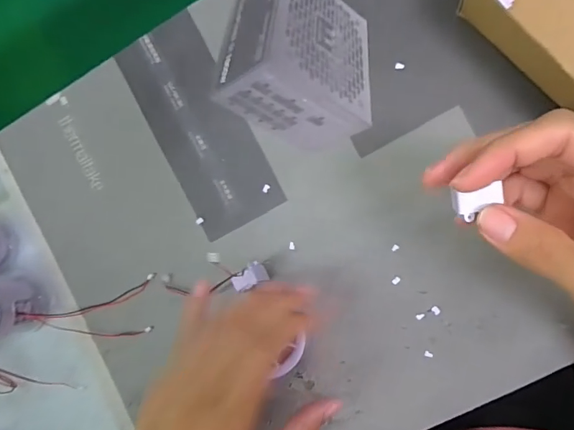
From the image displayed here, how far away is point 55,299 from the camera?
38.6cm

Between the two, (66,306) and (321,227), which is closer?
(321,227)

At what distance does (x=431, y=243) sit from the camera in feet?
1.032

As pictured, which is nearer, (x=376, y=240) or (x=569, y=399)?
(x=376, y=240)

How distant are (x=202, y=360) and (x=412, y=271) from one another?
0.166 metres

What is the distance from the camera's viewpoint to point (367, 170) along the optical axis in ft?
1.084

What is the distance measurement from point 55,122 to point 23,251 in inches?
4.52

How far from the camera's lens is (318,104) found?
0.342m

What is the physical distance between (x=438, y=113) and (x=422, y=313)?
0.478 feet

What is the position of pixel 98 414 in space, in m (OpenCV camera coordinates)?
(-0.159, 0.170, 0.377)

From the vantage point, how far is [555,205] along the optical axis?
0.689 ft

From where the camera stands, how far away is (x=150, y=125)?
1.217 feet

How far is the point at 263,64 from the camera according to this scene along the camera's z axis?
0.353 m

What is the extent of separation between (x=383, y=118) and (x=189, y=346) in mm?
208

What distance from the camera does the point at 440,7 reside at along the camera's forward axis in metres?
0.324

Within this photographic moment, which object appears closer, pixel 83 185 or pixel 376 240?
pixel 376 240

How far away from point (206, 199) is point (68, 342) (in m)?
0.168

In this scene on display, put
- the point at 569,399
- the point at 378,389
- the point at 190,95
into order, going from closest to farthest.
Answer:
1. the point at 378,389
2. the point at 190,95
3. the point at 569,399

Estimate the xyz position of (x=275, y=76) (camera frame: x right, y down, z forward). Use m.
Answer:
(-0.007, -0.104, 0.350)

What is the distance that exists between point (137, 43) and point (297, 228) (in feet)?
0.637

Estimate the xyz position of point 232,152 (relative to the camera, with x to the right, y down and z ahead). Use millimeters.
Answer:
(-41, -48, 358)

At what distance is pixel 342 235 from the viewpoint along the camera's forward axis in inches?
13.08

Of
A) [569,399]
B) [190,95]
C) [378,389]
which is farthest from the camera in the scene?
[569,399]
